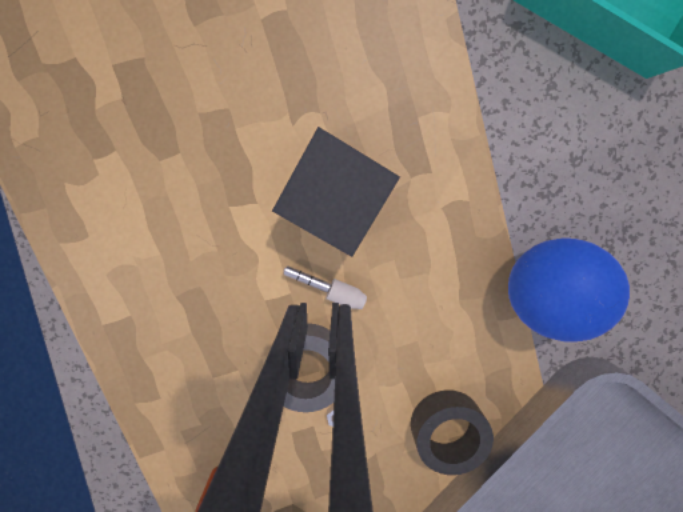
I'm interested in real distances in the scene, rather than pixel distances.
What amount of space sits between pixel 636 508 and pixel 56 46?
1.562 ft

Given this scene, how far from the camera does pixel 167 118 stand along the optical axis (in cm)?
20.5

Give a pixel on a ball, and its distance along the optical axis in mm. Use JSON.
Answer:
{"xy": [568, 290], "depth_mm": 176}

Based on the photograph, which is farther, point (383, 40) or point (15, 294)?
point (15, 294)

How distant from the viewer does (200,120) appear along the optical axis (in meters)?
0.206

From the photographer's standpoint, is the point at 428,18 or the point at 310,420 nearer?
the point at 428,18

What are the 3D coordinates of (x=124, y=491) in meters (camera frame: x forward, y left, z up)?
(0.251, 0.150, -0.163)

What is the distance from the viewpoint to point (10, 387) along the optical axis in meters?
1.128

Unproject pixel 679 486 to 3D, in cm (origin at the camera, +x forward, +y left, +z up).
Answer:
(25.8, -24.1, -16.4)

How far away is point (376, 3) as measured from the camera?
0.197m

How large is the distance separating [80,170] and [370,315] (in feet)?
0.628

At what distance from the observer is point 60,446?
3.840 feet

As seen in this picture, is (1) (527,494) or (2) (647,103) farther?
(1) (527,494)

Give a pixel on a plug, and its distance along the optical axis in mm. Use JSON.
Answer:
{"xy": [335, 288], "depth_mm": 214}

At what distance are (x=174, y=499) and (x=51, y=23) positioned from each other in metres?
0.303

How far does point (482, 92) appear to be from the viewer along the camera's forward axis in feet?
0.680

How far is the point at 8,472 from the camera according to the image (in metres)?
1.184

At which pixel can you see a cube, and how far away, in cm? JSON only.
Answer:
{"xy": [335, 192], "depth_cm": 17.1}

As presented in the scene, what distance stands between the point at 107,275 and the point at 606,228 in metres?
0.308

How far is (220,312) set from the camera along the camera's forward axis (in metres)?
0.228
